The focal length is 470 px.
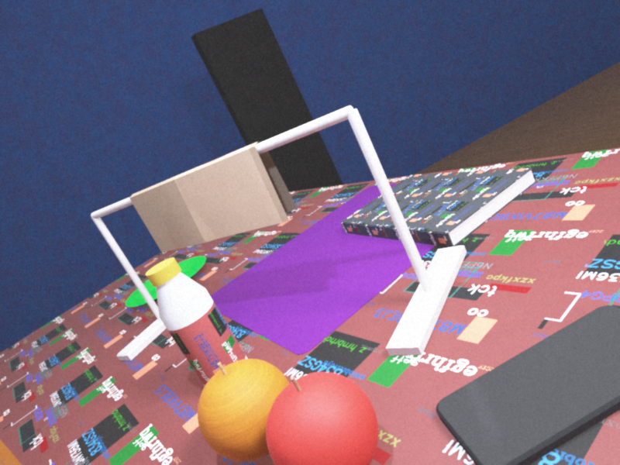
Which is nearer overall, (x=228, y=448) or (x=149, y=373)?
(x=228, y=448)

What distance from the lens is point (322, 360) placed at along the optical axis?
43.9 centimetres

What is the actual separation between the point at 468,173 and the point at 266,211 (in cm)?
32.4

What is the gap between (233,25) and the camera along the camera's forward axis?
6.960ft

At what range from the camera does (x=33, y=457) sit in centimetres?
52.5

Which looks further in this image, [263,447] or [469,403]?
[263,447]

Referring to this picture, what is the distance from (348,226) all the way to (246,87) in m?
1.63

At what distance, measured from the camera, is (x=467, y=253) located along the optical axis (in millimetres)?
496

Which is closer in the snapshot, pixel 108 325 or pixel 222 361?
pixel 222 361

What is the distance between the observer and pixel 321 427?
0.896 feet

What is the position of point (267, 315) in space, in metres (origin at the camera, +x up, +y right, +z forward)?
(-0.103, -0.052, 0.582)

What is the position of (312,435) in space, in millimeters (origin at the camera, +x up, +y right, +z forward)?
(-118, 2, 272)

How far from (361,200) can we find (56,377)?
572mm

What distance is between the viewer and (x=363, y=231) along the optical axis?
0.67 m

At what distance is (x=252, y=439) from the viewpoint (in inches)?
12.91

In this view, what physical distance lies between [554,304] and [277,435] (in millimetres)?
234

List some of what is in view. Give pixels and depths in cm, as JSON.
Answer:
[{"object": "book", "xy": [442, 205], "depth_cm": 59.4}, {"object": "bottle", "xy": [194, 321], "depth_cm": 43.8}]

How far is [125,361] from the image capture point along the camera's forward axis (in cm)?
65.8
